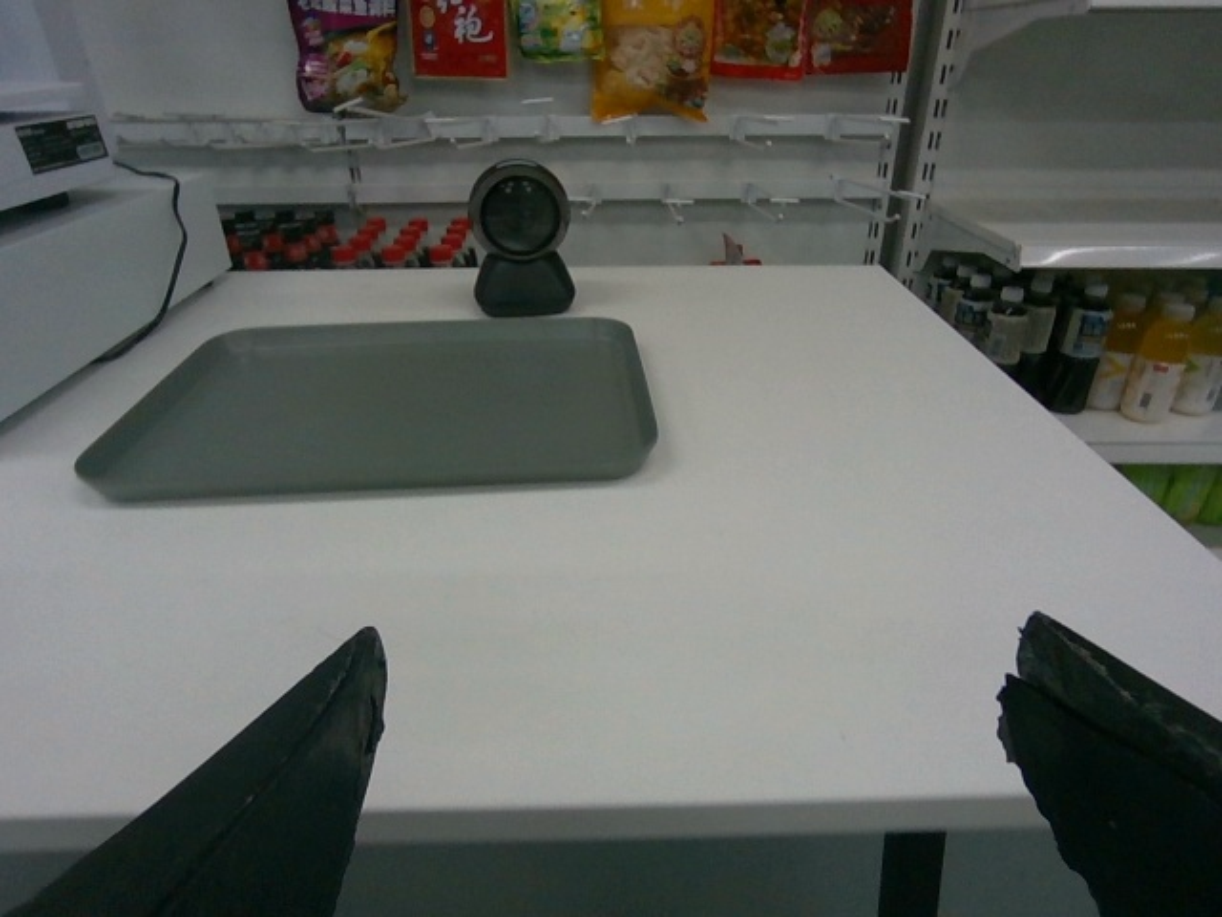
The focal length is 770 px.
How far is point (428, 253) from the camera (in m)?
1.107
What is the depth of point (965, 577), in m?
0.390
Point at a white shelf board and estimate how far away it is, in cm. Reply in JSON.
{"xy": [1180, 440], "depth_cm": 118.3}
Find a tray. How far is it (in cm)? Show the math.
Location: (541, 411)
Opposite edges: (122, 418), (647, 393)
Apparent size = √((647 - 122)² + (418 - 393)²) = 526 px
Actual size ≈ 35.9 cm
Distance = focal length × actual size / apparent size = 770 × 35.9 / 526 = 52.6 cm
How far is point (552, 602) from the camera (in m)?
0.370
